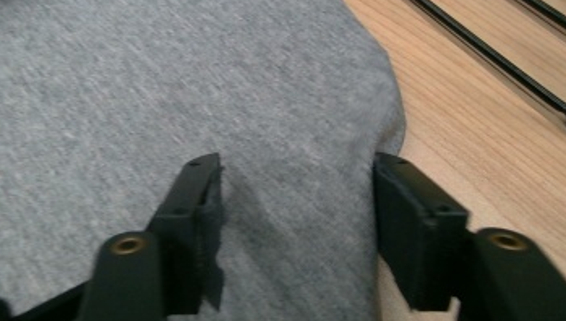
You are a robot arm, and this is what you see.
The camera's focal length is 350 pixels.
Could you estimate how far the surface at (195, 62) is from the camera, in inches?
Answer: 4.9 inches.
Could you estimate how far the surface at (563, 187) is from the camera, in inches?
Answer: 4.6 inches.
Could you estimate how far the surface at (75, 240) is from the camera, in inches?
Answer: 3.5 inches.
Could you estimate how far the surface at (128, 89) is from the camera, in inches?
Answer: 4.7 inches.
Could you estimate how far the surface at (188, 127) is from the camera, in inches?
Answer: 4.0 inches.
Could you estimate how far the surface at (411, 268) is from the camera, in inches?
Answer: 2.9 inches.
